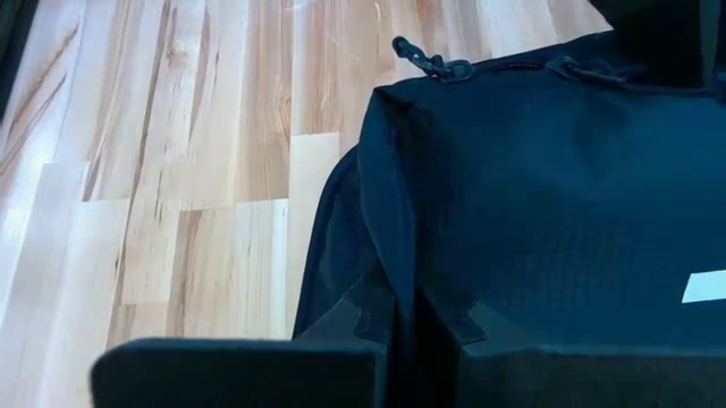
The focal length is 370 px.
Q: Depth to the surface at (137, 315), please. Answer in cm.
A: Estimated at 27.6 cm.
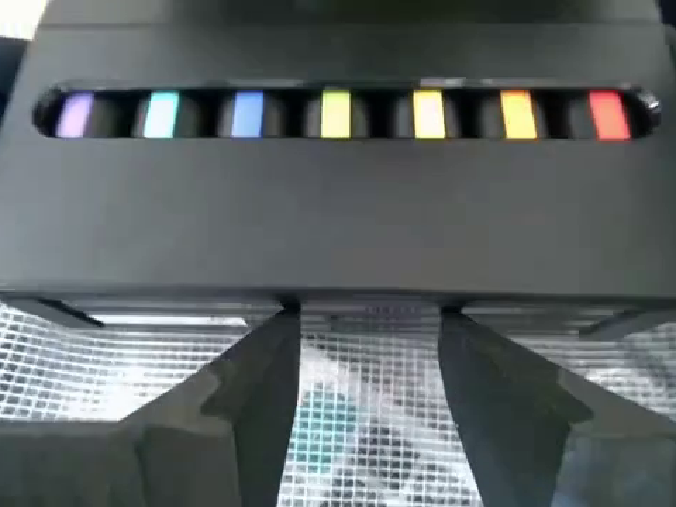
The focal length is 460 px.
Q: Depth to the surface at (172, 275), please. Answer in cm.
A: Estimated at 8.7 cm.
